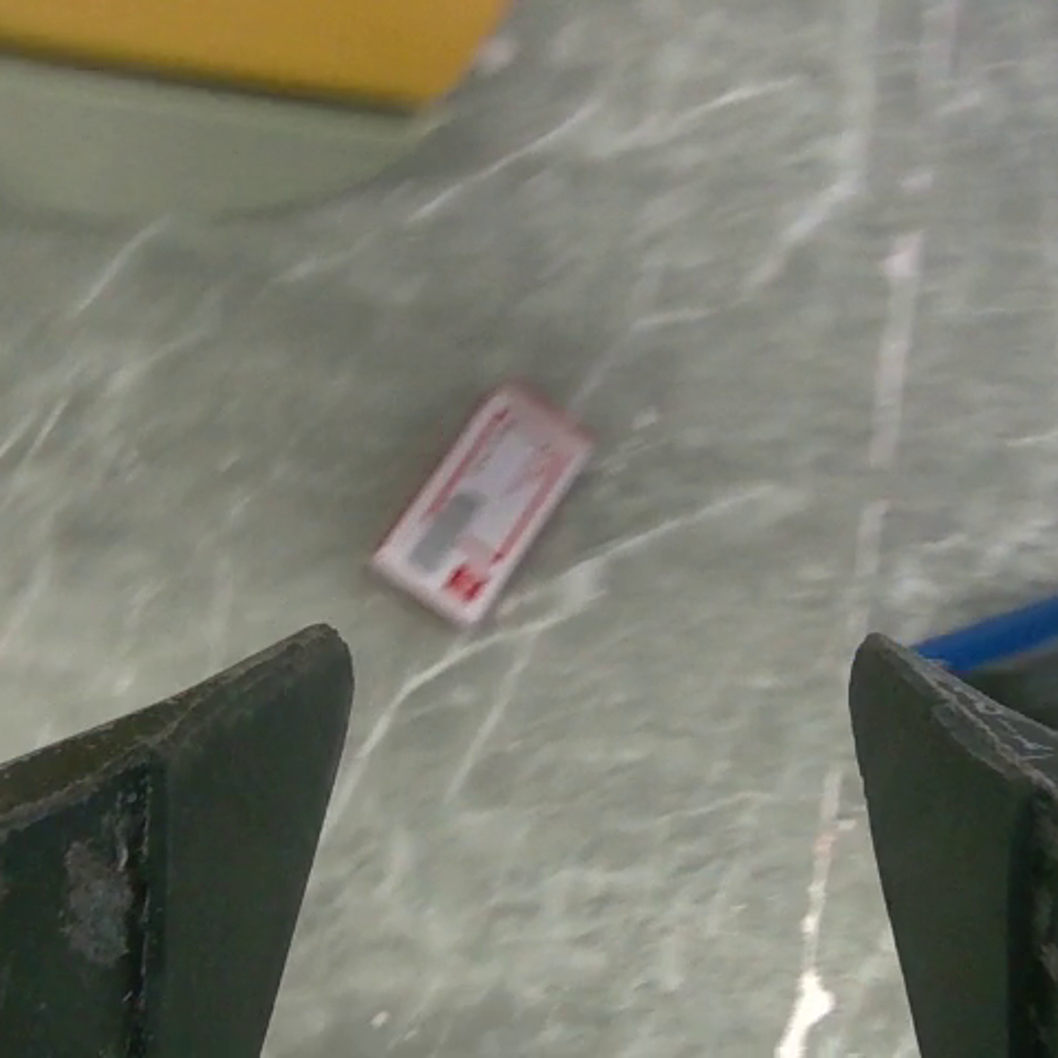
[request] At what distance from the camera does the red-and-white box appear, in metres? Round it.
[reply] 0.30 meters
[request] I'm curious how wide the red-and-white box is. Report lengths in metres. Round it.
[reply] 0.04 meters
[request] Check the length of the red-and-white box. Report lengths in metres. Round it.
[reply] 0.08 meters
